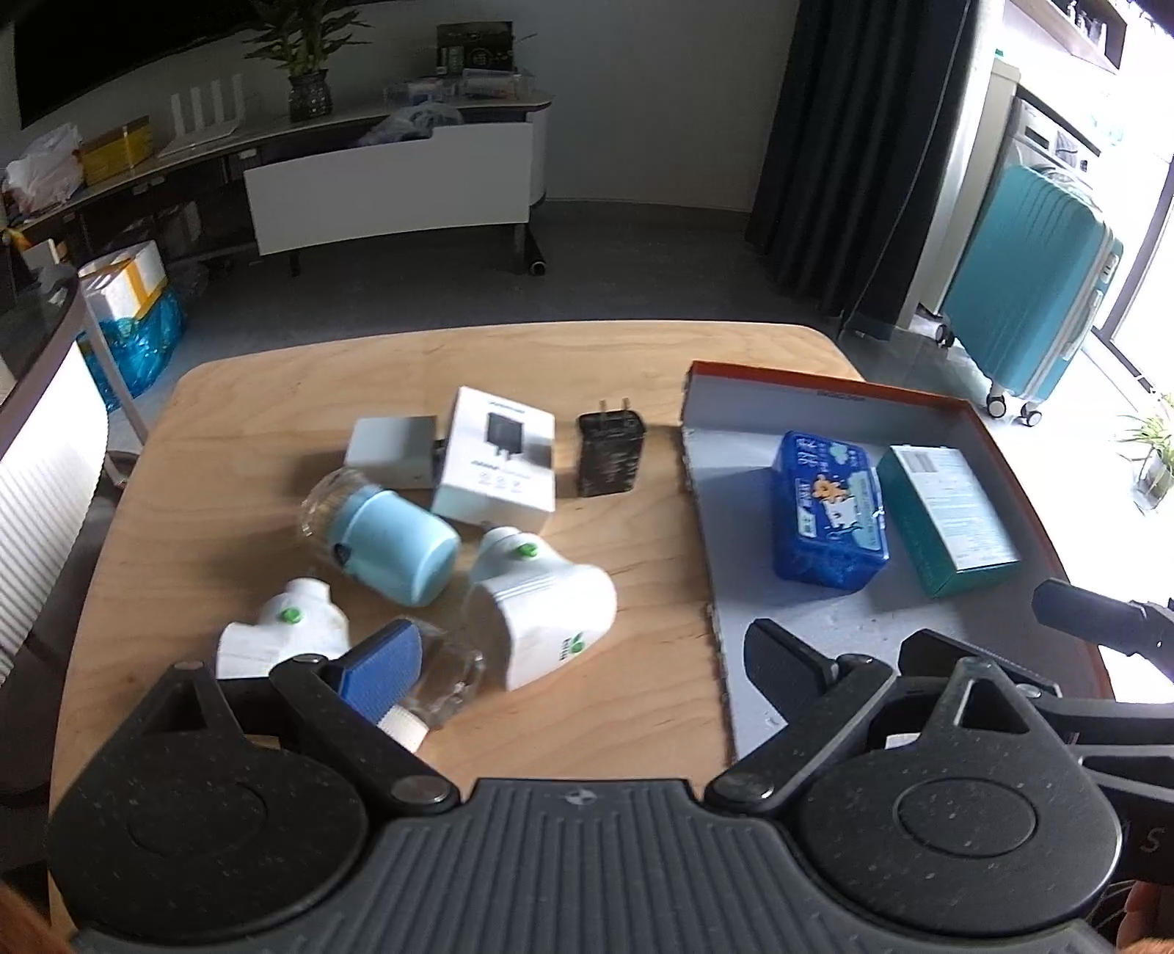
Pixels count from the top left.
is the blue packet left or right of the light-blue jar in this picture?
right
The small grey box seen at <389, 452> is fixed in place; which horizontal direction should the blue packet be shifted to reach it?
left
Is the width of the black plug adapter shorter than 10mm?
no
Is the light-blue jar down or up from the open box seen at <837, 387>, going by the image?
down
